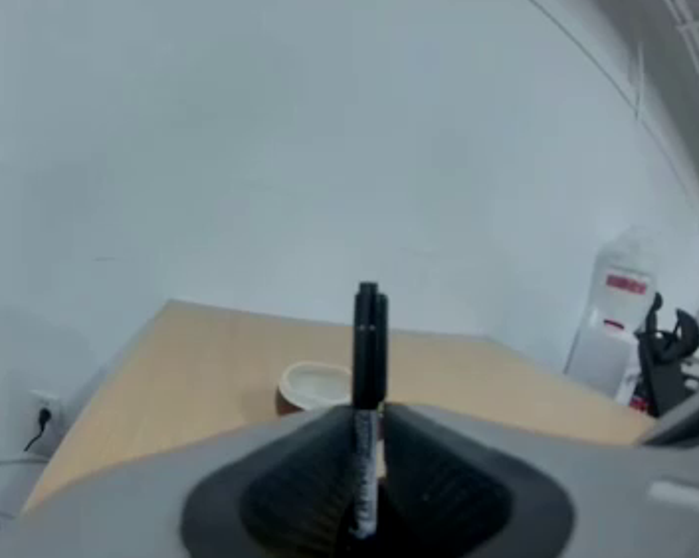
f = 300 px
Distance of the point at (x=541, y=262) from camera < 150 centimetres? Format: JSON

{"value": true}

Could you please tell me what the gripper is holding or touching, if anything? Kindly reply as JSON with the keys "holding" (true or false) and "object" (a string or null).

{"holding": true, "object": "marker with a black cap"}

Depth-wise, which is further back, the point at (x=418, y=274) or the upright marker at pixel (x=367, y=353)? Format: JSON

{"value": "point at (x=418, y=274)"}

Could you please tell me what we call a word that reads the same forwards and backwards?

A palindrome

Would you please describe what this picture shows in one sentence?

A dark gripper is in front of a light wooden table with a round, pale-rimmed container on it, against a plain pale wall, with a whitish bottle-like object off to the right.

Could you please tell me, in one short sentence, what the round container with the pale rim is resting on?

It is resting on the light wooden table.

